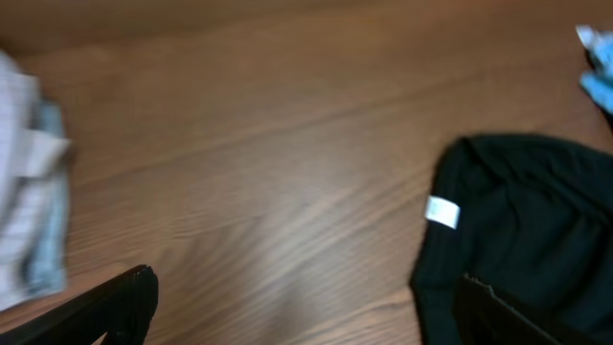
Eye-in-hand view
**Relative to the camera, is pixel column 539, row 74 farther off than pixel column 61, row 16?**
yep

**depth from camera for pixel column 81, row 167
Measure in inches.**
12.4

**In this image, which is closer: pixel column 567, row 202 or pixel column 197, row 238?**
pixel column 197, row 238

**What's the distance between pixel column 567, row 202 and pixel column 18, row 178? Measure in inches.**
22.5

**Based on this photo, what's the distance between pixel column 61, row 16 and pixel column 539, row 74? Measure in inches.**
24.8

**depth from camera for pixel column 18, row 178
Measure in inches.**
10.1

**Give me the range from the camera to pixel column 311, row 227. Measure in inches.**
13.0

**How distant is pixel column 311, row 227 from pixel column 197, row 238? Measure in inches.**
4.6

